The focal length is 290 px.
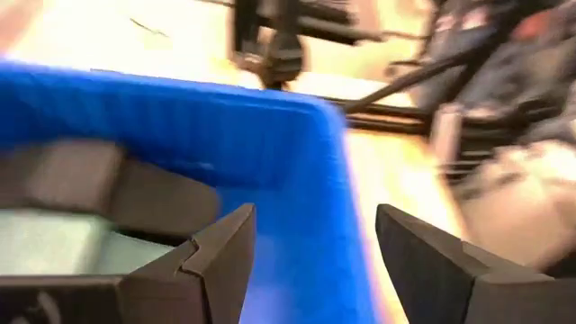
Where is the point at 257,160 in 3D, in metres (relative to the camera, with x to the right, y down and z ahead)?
(-0.051, -0.006, 0.454)

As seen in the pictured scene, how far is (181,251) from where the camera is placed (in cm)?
6.8

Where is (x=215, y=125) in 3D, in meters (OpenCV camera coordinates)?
(-0.099, -0.052, 0.386)

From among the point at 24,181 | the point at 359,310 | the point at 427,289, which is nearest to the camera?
the point at 427,289

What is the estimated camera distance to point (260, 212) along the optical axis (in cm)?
49.5

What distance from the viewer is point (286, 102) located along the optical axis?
0.366 meters

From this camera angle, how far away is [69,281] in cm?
3.5

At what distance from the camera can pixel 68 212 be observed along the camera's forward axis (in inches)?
12.85

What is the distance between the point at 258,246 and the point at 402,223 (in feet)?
1.325

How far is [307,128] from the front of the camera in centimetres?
39.0

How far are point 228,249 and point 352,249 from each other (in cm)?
21.8

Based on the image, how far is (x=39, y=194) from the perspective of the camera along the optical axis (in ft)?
1.078

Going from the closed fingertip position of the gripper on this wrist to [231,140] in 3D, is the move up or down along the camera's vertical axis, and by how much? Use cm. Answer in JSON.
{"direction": "up", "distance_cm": 5.3}

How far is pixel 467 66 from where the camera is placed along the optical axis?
1.948 ft

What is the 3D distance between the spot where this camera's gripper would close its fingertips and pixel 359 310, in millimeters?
176

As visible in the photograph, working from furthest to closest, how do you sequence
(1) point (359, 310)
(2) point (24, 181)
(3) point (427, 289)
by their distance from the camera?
(2) point (24, 181) > (1) point (359, 310) > (3) point (427, 289)

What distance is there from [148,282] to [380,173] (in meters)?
0.627

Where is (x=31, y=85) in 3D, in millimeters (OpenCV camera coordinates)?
(-291, -89, 325)

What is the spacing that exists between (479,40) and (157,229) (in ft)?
2.145

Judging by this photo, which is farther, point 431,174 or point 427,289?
point 431,174

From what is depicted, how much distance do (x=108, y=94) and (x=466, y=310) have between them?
39.0 centimetres

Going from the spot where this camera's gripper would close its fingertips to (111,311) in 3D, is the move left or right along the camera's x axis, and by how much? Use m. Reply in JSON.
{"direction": "left", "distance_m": 0.032}

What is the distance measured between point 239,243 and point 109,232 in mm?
337

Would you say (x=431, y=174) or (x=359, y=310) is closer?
(x=359, y=310)

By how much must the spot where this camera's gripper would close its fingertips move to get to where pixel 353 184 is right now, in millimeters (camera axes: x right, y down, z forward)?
(56, 1, 196)

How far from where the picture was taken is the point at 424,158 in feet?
2.251

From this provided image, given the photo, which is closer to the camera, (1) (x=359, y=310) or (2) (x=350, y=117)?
(1) (x=359, y=310)
